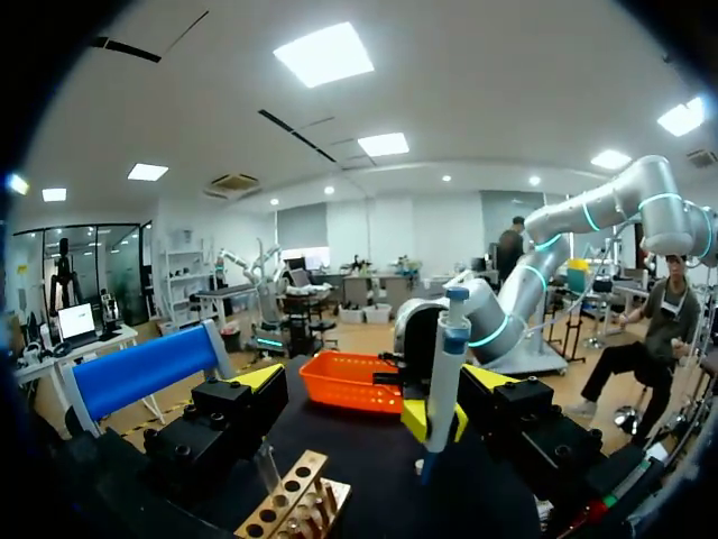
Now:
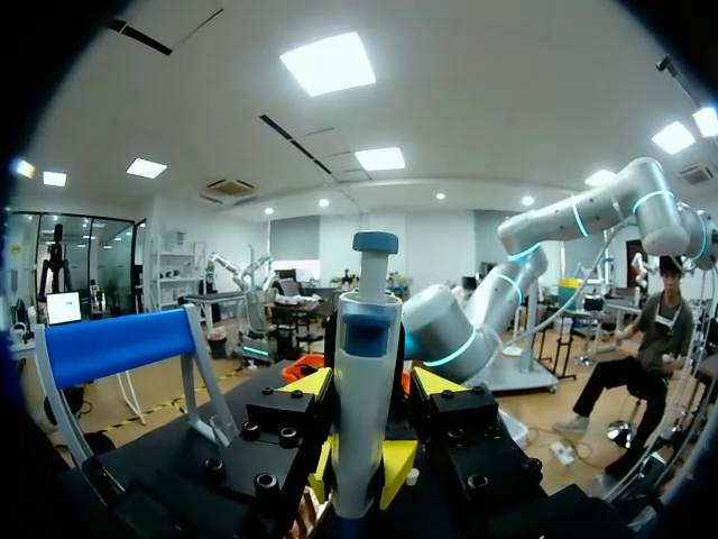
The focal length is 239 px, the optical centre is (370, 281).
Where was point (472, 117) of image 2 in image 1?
[474, 100]
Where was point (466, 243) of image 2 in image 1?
[473, 224]
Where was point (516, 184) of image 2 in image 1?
[522, 165]
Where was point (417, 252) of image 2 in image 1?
[426, 234]
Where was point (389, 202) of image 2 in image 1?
[395, 186]
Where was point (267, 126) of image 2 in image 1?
[266, 120]
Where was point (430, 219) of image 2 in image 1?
[437, 201]
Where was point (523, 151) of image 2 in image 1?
[527, 131]
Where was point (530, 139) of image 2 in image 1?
[533, 120]
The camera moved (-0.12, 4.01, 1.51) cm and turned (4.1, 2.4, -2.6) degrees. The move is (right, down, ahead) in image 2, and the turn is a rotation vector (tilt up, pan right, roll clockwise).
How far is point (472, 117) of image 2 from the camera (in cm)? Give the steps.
Match in image 1: (474, 100)
Lens distortion: too large to triangulate
Depth by eye ≈ 182.0 cm
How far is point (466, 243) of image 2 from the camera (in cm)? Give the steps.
Match in image 1: (473, 224)
Lens distortion: too large to triangulate
Depth by eye ≈ 502.4 cm
